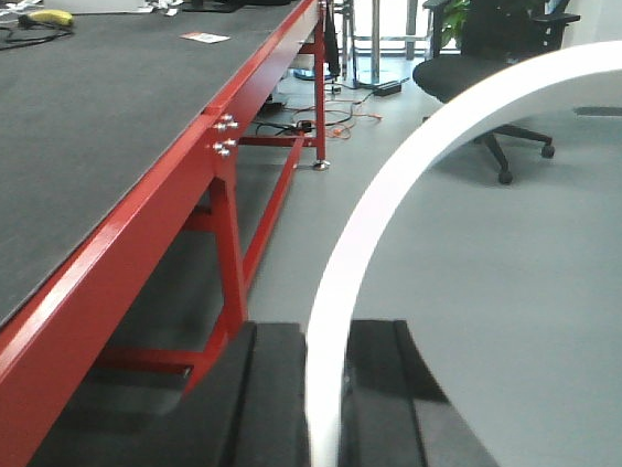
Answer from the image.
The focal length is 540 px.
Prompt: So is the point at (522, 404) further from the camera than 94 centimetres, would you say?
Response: Yes

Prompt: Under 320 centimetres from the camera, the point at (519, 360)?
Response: Yes

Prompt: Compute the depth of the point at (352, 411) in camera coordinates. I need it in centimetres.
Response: About 8 centimetres

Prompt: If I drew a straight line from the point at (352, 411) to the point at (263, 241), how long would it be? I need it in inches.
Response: About 71 inches

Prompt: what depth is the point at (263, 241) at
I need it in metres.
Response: About 1.88 metres

